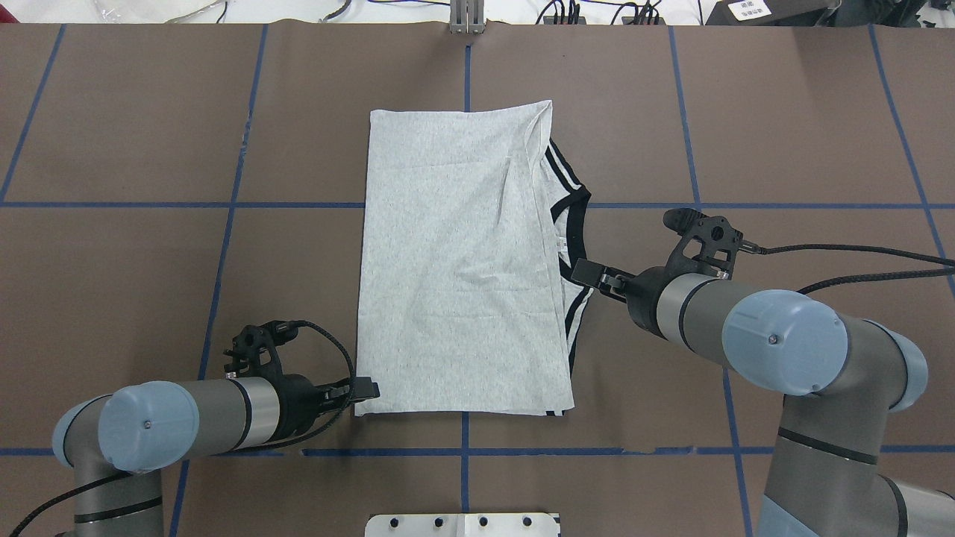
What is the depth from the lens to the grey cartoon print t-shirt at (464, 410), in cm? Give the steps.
True size ~ 32.1 cm
Edge pixels: (355, 415), (574, 406)
Size in pixels = sqrt((574 - 355)**2 + (415 - 406)**2) = 219 px
Focal length ~ 520 px
Distance from the camera = focal length * true size / size in pixels = 520 * 32.1 / 219 = 76.2 cm
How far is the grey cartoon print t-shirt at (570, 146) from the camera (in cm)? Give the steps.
True size ~ 18.2 cm
Edge pixels: (550, 100), (591, 191)
Size in pixels = sqrt((591 - 550)**2 + (191 - 100)**2) = 100 px
Distance from the camera = focal length * true size / size in pixels = 520 * 18.2 / 100 = 94.6 cm
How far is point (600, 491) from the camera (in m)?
0.74
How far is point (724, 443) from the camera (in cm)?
76.5
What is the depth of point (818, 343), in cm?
38.6
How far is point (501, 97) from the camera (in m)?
0.98
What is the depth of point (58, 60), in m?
0.99
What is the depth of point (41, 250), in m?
0.86
